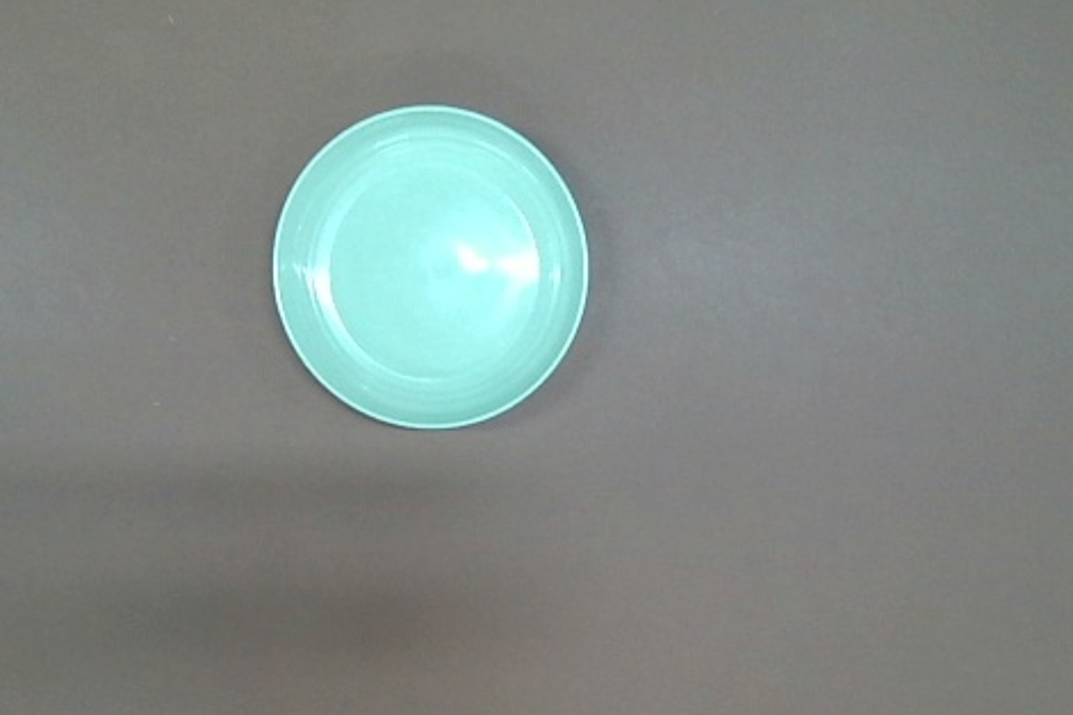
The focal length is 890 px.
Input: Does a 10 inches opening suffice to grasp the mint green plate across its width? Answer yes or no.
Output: Yes
